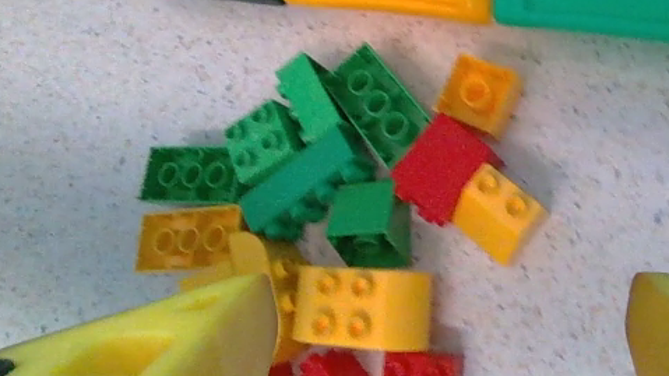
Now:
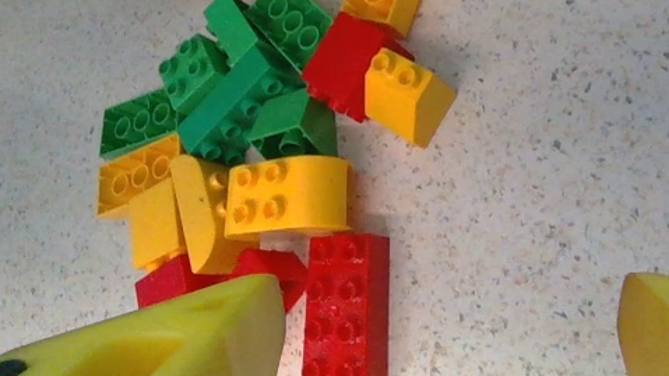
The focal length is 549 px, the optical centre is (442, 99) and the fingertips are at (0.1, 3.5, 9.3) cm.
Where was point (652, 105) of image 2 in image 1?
out of view
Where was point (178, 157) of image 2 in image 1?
[238, 233]
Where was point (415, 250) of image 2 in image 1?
[492, 375]
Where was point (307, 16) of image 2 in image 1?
[393, 98]
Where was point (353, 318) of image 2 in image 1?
out of view
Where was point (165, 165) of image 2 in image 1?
[220, 236]
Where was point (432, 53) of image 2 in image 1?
[525, 164]
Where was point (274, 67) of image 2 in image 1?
[354, 152]
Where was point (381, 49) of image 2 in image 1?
[484, 165]
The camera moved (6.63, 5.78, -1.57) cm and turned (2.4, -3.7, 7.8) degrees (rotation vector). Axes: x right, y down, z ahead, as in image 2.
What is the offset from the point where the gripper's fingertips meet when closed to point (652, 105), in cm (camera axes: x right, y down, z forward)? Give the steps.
Same point in image 1: out of view, so can't triangulate
Depth by eye ~ 22.4 cm
Right of the camera = (x - centre x) * depth / focal length = (652 - 442) * 22.4 / 549 = 8.6 cm
Down from the camera = (y - centre y) * depth / focal length = (105 - 99) * 22.4 / 549 = 0.2 cm
Offset = (right, down, depth) - fingertips = (8.6, 0.2, 22.4) - (0.1, 3.5, 9.3) = (8.5, -3.3, 13.1) cm
Would closing now pinch that exact spot? no
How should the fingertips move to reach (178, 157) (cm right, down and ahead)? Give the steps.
Same point in image 1: (238, 233)
Lens distortion: small
Corrected for the turn = (238, 233) rotated by (-2.4, 3.7, -7.8) degrees = (296, 279)
Disparity in y = 279 - 157 = 122 px
Pixels from centre = 279 - 99 = 180 px
Depth = (focal length * move down - pixels from centre * move ahead) / disparity = (549 * 5.78 - 180 * (-1.57)) / 122 = (3173.22 - (-282.6)) / 122 = 3455.82 / 122 = 28.3 cm
Right of the camera = (x - centre x) * depth / focal length = (178 - 442) * 28.3 / 549 = -13.6 cm
Down from the camera = (y - centre y) * depth / focal length = (157 - 99) * 28.3 / 549 = 3.0 cm
Offset = (right, down, depth) - fingertips = (-13.6, 3.0, 28.3) - (0.1, 3.5, 9.3) = (-13.7, -0.5, 19.0) cm
Would closing now pinch that exact spot? no
